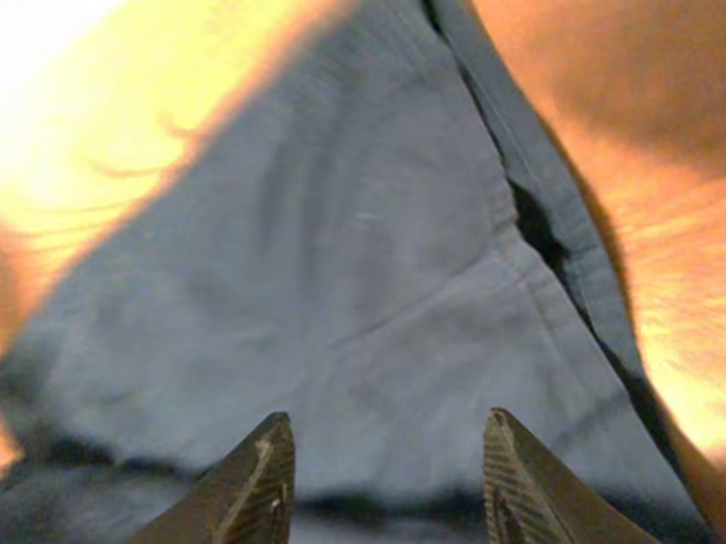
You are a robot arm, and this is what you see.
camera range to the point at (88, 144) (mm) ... 360
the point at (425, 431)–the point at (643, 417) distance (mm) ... 91
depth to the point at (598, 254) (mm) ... 177
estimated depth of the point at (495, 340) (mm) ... 200
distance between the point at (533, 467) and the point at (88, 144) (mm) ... 385
